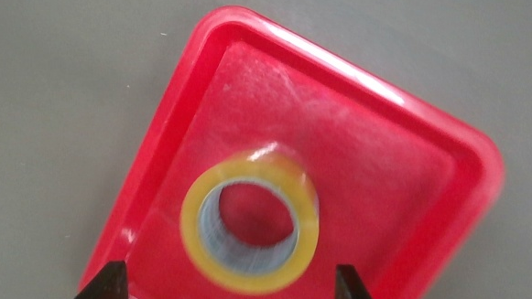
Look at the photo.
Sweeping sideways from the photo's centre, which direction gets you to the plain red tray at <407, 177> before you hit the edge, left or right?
right
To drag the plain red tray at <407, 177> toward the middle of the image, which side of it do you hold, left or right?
left
